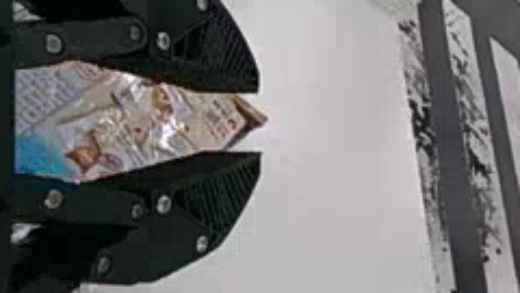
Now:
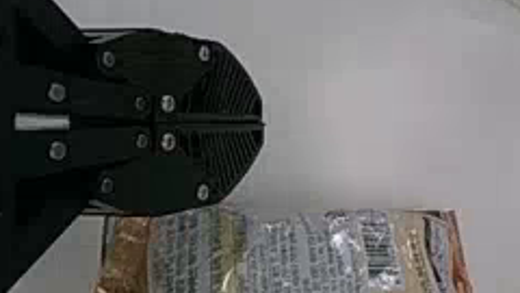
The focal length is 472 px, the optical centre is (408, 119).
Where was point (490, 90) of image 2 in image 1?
[334, 77]
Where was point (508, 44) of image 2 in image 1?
[362, 37]
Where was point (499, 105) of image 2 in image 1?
[340, 91]
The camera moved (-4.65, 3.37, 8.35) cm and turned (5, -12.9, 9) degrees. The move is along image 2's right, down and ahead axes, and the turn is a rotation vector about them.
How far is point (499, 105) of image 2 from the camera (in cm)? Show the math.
In image 1: (340, 91)
Lens distortion: small
Corrected for the turn = (340, 91) rotated by (-5, 12.9, -9) degrees = (446, 135)
Shift in x = 446 - 499 = -53 px
Pixels from centre = 446 - 408 = 38 px
Depth = (focal length * move right - pixels from centre * move ahead) / shift = (472 * (-4.65) - 38 * 8.35) / (-53) = (-2194.8 - 317.3) / (-53) = -2512.1 / (-53) = 47.4 cm
